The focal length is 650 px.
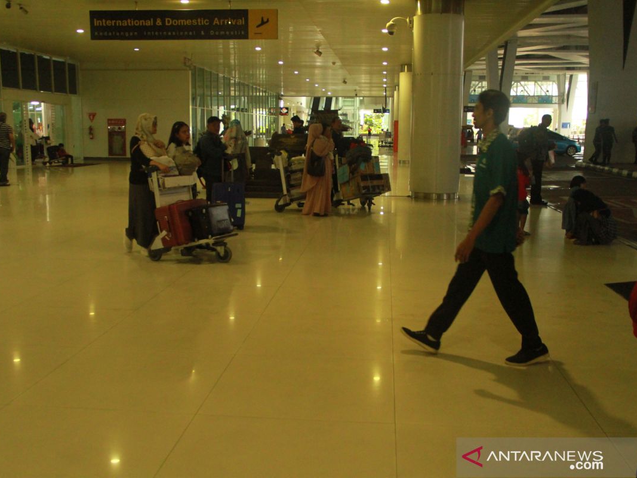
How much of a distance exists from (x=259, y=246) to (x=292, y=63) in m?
22.0

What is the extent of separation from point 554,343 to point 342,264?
9.60ft

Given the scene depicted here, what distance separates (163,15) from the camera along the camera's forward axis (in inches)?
537

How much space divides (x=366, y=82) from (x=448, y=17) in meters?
27.1

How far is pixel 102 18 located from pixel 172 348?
1147cm

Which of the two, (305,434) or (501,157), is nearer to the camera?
(305,434)

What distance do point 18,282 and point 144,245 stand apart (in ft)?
5.09

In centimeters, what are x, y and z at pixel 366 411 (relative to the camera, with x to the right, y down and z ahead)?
(25, 89, 336)

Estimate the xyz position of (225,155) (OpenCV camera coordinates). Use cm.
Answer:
(-137, -122, 950)

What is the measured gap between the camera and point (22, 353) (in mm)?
4191

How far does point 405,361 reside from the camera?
413 centimetres

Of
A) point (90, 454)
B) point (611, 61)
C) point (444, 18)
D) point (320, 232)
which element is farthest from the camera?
point (611, 61)

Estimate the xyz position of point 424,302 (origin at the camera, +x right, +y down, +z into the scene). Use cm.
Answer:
(90, 54, 552)

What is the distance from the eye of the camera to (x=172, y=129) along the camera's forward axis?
299 inches

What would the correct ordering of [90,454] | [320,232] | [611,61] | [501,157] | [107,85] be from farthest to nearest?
[107,85], [611,61], [320,232], [501,157], [90,454]

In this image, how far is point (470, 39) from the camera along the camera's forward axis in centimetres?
2129

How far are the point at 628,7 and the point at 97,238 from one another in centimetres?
2224

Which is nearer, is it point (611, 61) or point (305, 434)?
point (305, 434)

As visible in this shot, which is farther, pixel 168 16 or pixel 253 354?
pixel 168 16

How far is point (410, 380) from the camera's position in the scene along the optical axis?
3.80 metres

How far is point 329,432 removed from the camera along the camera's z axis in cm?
312

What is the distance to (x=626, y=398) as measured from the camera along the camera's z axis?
3.55m

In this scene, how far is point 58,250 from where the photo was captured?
7720 millimetres
